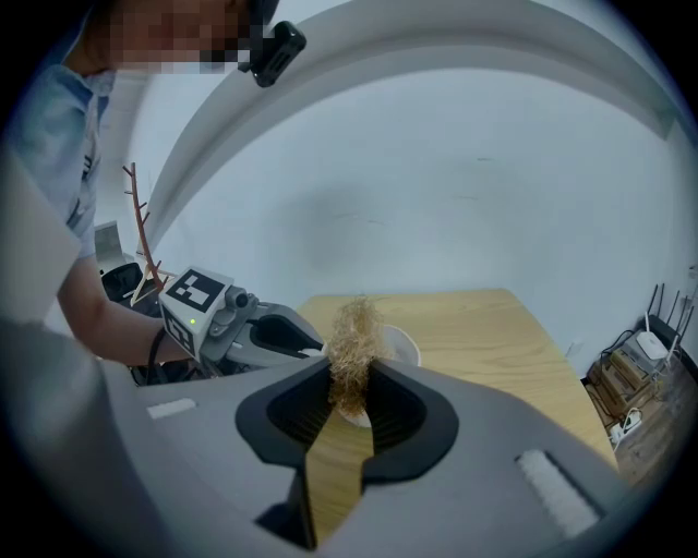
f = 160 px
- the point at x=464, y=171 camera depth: 294 mm
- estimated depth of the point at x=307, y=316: 463 mm
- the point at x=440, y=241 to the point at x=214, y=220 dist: 890 mm
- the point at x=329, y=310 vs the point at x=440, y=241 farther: the point at x=329, y=310
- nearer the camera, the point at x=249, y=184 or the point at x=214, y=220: the point at x=249, y=184
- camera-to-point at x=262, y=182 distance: 463 mm
